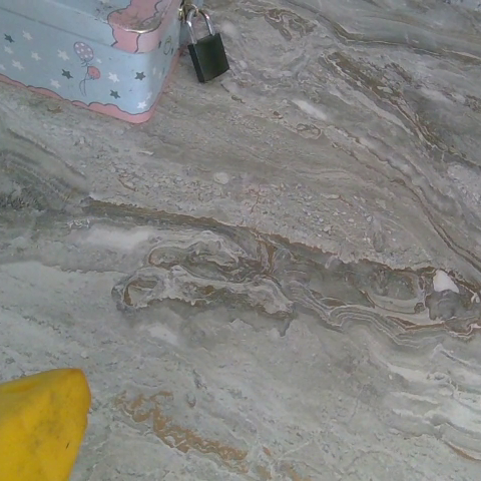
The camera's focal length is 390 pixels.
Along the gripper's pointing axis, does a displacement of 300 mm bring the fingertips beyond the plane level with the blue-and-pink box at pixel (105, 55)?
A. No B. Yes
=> B.
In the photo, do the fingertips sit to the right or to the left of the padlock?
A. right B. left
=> A.
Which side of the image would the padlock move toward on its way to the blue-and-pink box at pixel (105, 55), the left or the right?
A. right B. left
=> B.
